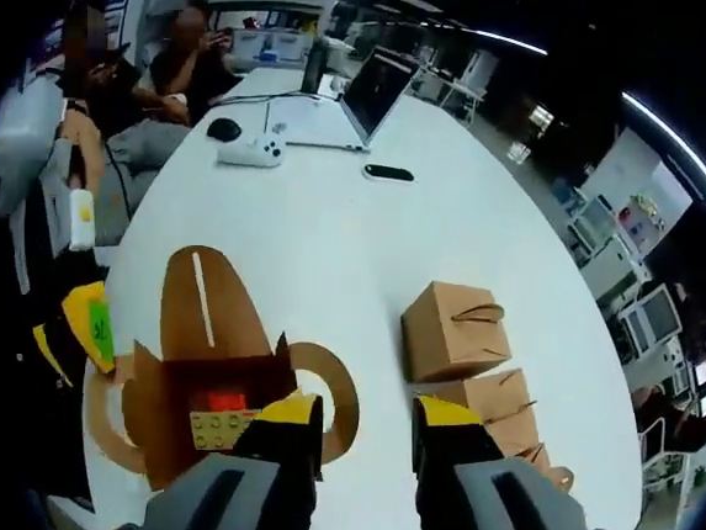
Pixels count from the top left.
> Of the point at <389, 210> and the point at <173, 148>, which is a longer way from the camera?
the point at <173, 148>
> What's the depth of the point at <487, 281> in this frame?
442 millimetres
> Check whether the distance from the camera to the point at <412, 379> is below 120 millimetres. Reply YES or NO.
NO
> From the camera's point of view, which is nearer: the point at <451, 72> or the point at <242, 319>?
the point at <242, 319>
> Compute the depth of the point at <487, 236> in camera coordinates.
544 millimetres
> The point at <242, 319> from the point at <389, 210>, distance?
373 millimetres
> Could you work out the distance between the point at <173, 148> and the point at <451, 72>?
5874 millimetres
